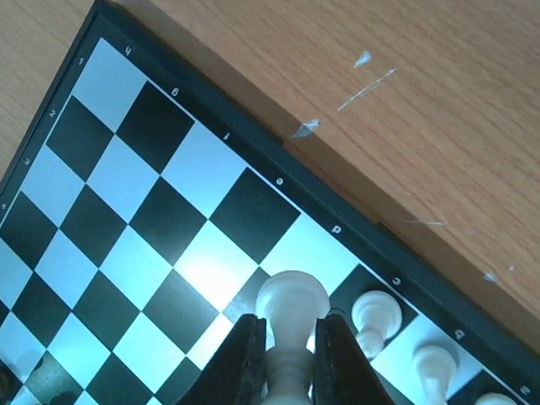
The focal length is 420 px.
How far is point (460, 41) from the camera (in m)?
0.17
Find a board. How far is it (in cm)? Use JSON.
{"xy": [148, 207], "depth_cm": 20.2}
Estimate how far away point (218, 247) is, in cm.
19.3
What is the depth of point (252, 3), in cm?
19.2
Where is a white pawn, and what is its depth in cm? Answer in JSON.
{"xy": [377, 315], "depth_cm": 17.2}
